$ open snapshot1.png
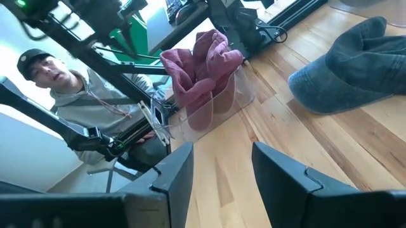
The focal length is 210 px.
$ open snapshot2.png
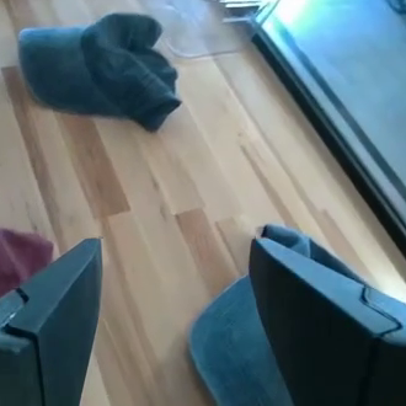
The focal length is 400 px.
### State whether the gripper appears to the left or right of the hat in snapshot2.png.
right

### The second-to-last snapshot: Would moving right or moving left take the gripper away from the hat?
left

